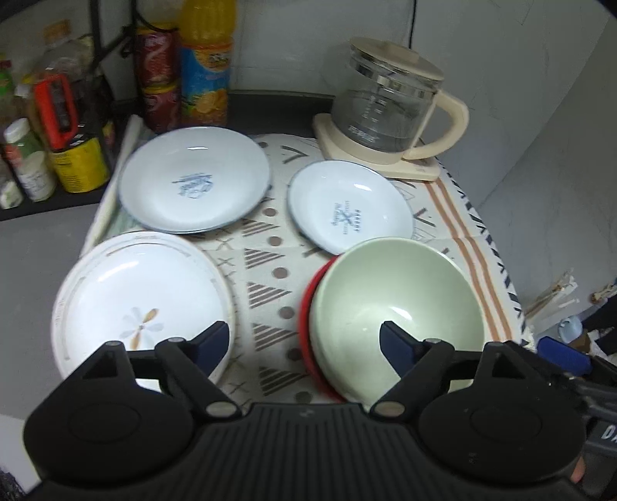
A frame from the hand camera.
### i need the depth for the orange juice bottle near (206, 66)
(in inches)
12.6

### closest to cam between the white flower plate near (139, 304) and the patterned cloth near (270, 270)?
white flower plate

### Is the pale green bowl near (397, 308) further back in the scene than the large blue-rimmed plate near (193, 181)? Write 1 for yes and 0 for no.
0

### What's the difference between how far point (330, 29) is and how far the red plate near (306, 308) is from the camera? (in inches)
6.1

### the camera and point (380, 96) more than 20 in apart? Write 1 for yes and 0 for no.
0

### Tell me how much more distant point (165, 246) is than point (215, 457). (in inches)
9.6

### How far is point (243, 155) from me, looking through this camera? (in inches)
15.2

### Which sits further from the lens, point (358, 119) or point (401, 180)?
point (401, 180)

